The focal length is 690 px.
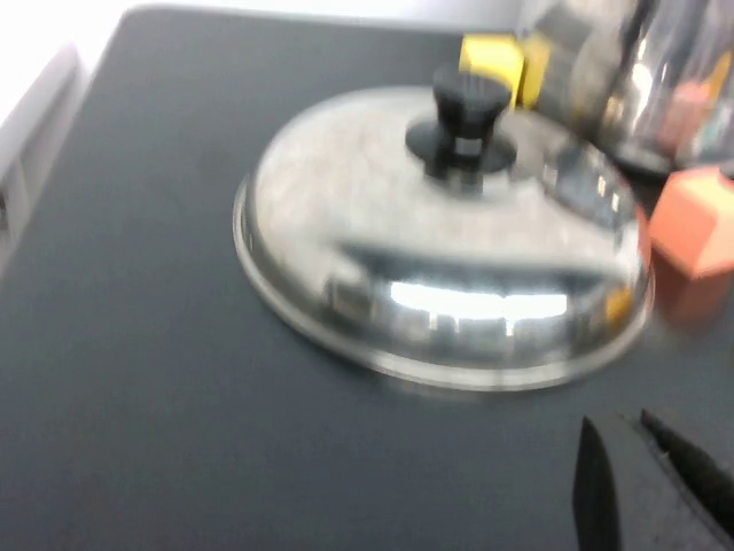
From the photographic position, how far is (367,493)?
0.262 metres

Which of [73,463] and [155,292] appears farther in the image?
[155,292]

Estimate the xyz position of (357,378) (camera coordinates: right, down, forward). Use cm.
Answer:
(-0.2, 4.2, 30.7)

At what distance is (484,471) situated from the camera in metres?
0.275

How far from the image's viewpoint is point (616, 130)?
1.525 feet

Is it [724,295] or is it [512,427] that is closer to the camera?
[512,427]

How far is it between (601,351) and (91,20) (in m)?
0.538

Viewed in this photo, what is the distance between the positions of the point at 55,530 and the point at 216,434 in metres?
0.065

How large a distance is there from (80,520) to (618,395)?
8.91 inches

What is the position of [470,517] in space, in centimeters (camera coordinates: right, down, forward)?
(4.0, 8.6, 25.9)

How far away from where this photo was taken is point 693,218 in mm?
384

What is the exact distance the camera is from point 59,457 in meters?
0.263

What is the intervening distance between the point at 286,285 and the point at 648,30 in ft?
0.929

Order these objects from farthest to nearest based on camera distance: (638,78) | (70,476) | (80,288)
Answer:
(638,78), (80,288), (70,476)

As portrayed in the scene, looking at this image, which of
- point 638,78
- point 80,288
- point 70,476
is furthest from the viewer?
point 638,78

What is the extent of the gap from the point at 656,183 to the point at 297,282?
0.273m

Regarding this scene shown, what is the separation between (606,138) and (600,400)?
228mm

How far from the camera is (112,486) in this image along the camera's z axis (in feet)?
0.839

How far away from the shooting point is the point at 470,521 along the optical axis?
0.844 ft

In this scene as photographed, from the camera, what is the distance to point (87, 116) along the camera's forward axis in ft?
1.521

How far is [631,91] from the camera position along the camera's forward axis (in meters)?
0.450

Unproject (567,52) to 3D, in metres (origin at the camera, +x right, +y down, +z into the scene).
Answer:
(0.139, -0.158, 0.474)

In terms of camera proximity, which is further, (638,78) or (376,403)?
(638,78)
